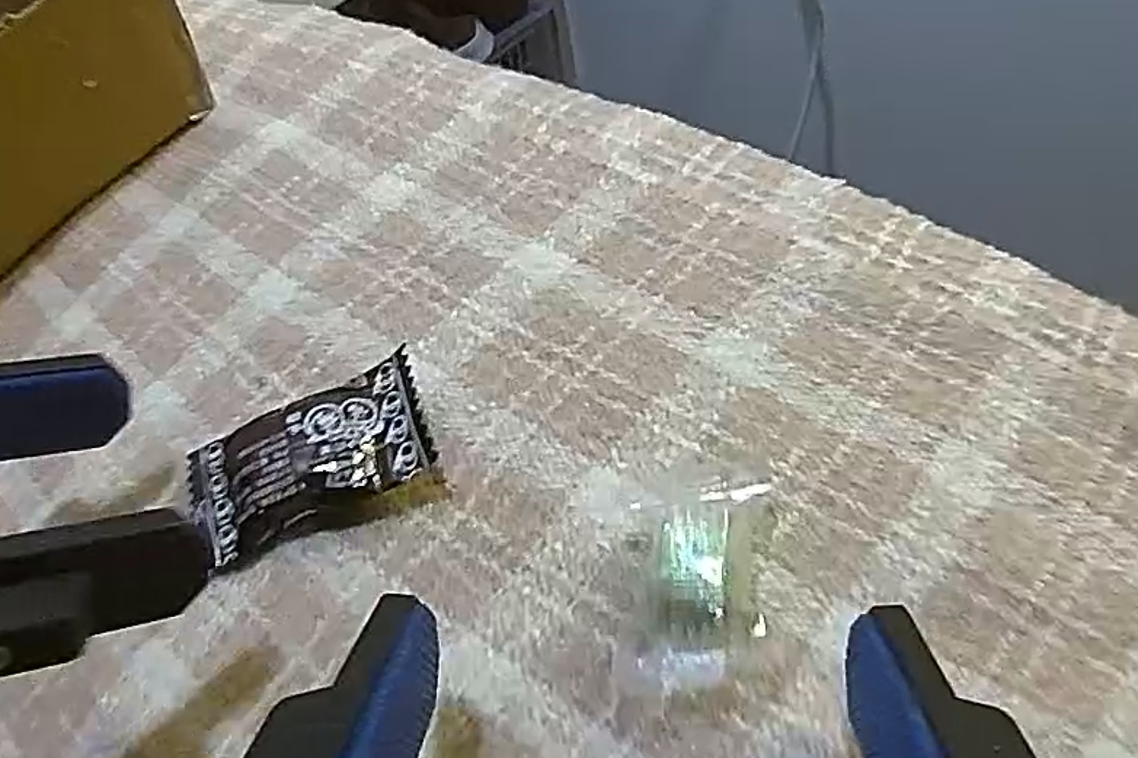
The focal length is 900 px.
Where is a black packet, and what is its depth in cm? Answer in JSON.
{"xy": [307, 461], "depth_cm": 15.7}
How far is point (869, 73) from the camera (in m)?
0.617
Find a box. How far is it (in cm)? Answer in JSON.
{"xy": [57, 28], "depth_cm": 19.0}
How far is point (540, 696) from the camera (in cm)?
13.8
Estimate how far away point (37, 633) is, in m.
0.098
